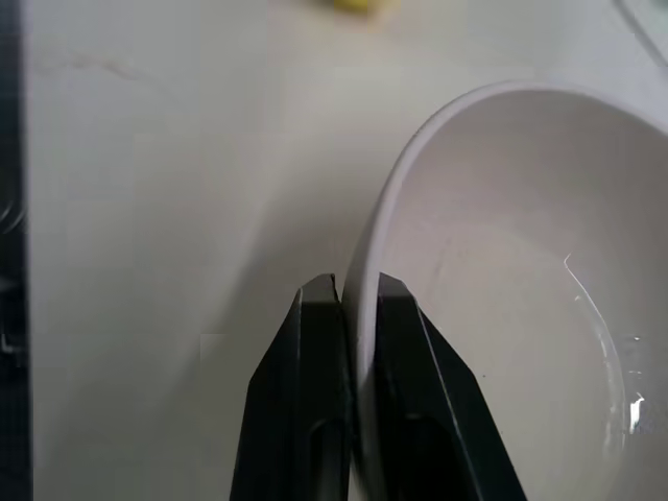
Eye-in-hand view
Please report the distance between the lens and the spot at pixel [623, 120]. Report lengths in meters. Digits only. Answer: 0.109
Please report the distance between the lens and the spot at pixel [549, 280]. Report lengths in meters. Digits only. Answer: 0.144
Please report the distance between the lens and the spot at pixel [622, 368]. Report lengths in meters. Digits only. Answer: 0.145
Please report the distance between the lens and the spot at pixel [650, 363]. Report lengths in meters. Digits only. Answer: 0.142
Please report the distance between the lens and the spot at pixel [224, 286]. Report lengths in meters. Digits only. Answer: 0.148
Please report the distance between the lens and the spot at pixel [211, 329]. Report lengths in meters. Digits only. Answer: 0.139
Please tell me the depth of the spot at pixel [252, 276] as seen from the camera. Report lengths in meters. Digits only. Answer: 0.152
